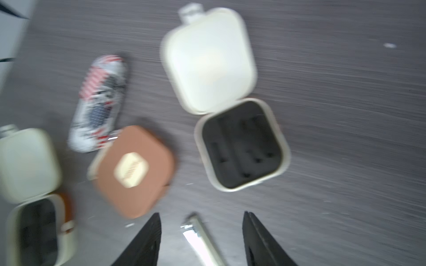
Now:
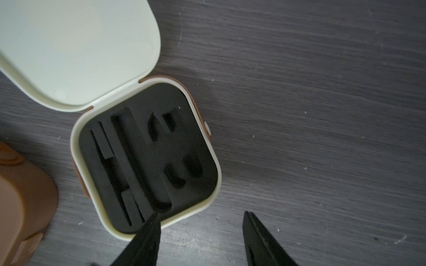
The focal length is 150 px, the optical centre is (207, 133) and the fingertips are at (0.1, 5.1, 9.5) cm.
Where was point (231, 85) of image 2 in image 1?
[290, 104]
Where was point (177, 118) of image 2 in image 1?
[258, 121]
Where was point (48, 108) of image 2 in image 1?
[187, 112]
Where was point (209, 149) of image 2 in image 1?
[278, 140]
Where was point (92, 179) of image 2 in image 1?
[208, 154]
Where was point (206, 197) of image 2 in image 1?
[276, 170]
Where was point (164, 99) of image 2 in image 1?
[250, 110]
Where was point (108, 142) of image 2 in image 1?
[216, 133]
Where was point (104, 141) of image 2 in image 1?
[214, 132]
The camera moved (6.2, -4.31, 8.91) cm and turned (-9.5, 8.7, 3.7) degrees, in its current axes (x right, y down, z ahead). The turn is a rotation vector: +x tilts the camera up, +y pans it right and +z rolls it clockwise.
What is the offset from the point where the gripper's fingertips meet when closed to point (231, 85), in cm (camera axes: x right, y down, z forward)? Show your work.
Same point in image 1: (290, 104)
Lens distortion: small
Corrected for the turn = (290, 104) rotated by (9.5, -8.7, -3.7) degrees = (263, 75)
Shift in x = 263 - 231 = 32 px
Pixels from centre = 263 - 207 = 56 px
Depth = (focal length * move right - pixels from centre * move ahead) / shift = (150 * 6.2 - 56 * 8.91) / 32 = (930 - 498.96) / 32 = 431.04 / 32 = 13.5 cm
Right of the camera ~ 2.1 cm
Down from the camera ~ -4.0 cm
Offset = (right, down, depth) - fingertips = (2.1, -4.0, 13.5) - (0.1, 5.1, 9.5) = (2.0, -9.1, 4.0) cm
Between the fingers? no
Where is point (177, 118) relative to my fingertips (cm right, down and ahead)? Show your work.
Same point in image 1: (258, 121)
Lens distortion: small
Corrected for the turn = (258, 121) rotated by (9.5, -8.7, -3.7) degrees = (233, 94)
Shift in x = 233 - 177 = 56 px
Pixels from centre = 233 - 207 = 26 px
Depth = (focal length * move right - pixels from centre * move ahead) / shift = (150 * 6.2 - 26 * 8.91) / 56 = (930 - 231.66) / 56 = 698.34 / 56 = 12.5 cm
Right of the camera = (x - centre x) * depth / focal length = (177 - 207) * 12.5 / 150 = -2.5 cm
Down from the camera = (y - centre y) * depth / focal length = (118 - 133) * 12.5 / 150 = -1.2 cm
Offset = (right, down, depth) - fingertips = (-2.5, -1.2, 12.5) - (0.1, 5.1, 9.5) = (-2.6, -6.3, 3.0) cm
Between the fingers? no
